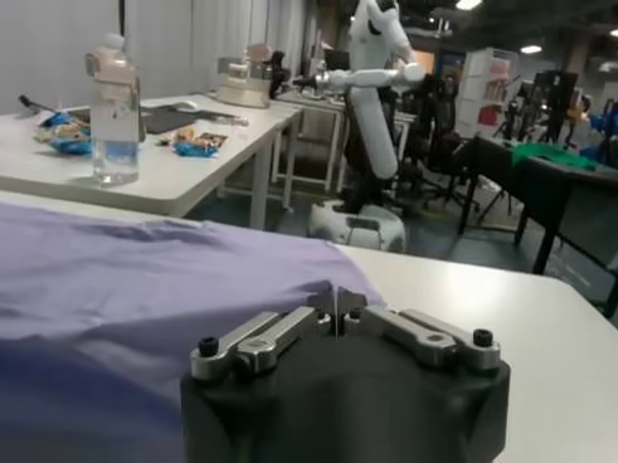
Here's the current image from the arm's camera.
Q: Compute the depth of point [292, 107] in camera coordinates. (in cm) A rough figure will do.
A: I'd say 249cm.
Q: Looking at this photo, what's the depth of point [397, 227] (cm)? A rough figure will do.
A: Approximately 235cm.
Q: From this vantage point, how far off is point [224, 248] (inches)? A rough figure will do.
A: Looks like 21in.
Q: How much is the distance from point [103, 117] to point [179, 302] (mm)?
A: Estimated: 411mm.
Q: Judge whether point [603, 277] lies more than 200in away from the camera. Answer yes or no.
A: no
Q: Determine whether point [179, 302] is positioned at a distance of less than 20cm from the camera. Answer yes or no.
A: no
